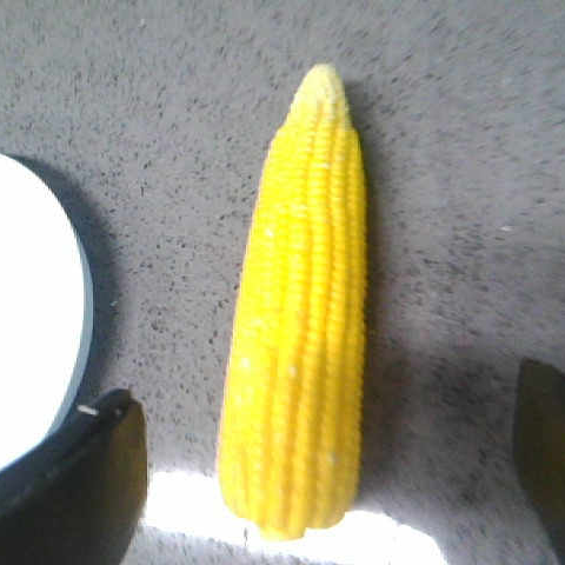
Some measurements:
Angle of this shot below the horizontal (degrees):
68°
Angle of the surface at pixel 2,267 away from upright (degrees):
85°
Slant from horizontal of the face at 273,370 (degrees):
2°
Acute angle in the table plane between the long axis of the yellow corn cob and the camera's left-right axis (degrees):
86°
